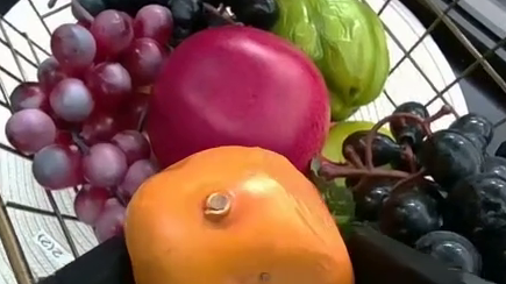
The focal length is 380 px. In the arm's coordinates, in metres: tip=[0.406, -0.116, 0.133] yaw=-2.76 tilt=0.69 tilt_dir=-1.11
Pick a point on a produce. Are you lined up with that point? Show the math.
Produce: at (236, 248)
Going straight down, the gripper lands at: (254, 246)
Gap right in the image ≈ -0.004 m
Gap up in the image ≈ -0.005 m
Image right, in the arm's axes = (cos(yaw), sin(yaw)) = (cos(-2.76), sin(-2.76)) = (-0.928, -0.372)
Image up, in the arm's axes = (-sin(yaw), cos(yaw)) = (0.372, -0.928)
Move = gap right × image right + gap up × image up = -0.004 × (-0.928, -0.372) + (-0.005) × (0.372, -0.928) = (0.002, 0.006) m
Goal = tip + move = (0.406, -0.116) + (0.002, 0.006) = (0.408, -0.110) m
Distance to move = √(0.002² + 0.006²) = 0.006 m
Lined up (within 0.02 m)? 0.006 < 0.02, so yes
